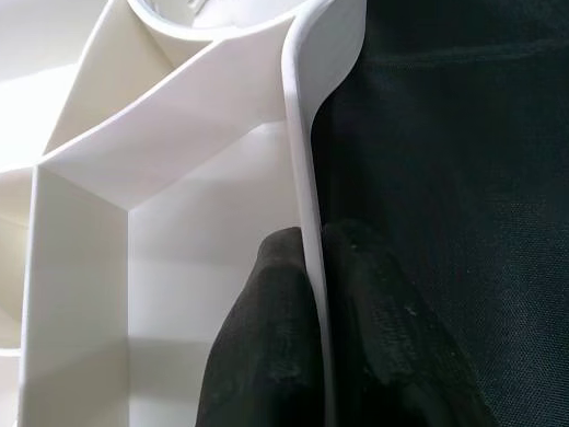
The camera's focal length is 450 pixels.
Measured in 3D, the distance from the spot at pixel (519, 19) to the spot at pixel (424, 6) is 0.03m.
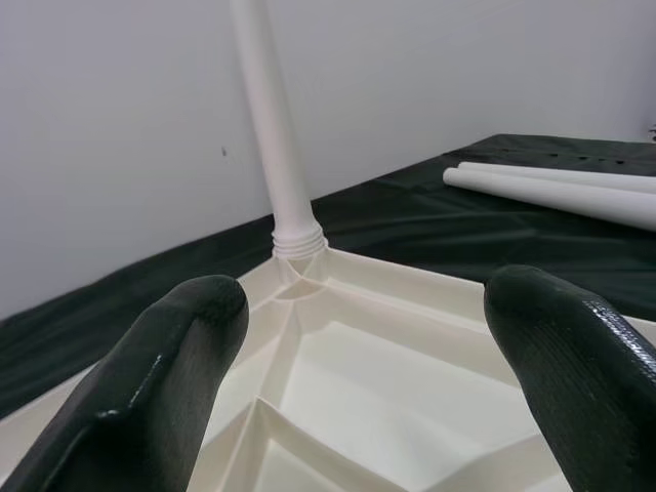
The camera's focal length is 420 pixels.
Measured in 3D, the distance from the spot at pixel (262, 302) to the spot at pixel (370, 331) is 0.10m.
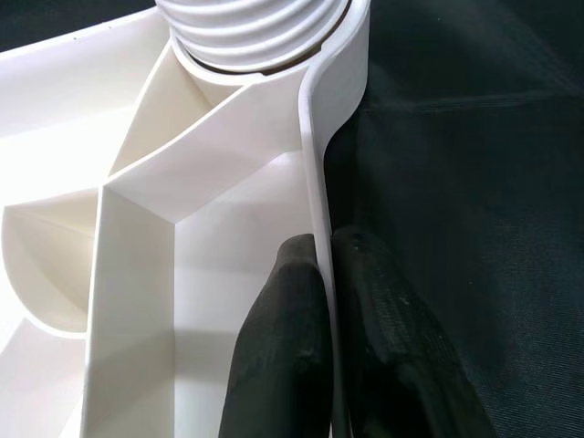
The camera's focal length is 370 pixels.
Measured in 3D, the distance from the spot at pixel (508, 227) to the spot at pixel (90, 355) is 0.13m.
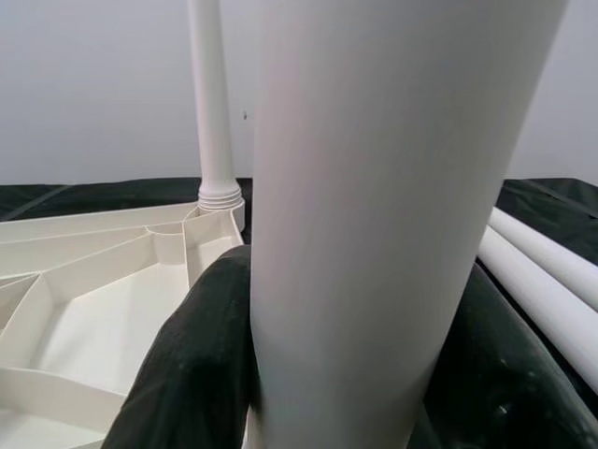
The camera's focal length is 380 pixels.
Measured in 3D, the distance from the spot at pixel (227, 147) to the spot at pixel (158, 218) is 0.11m.
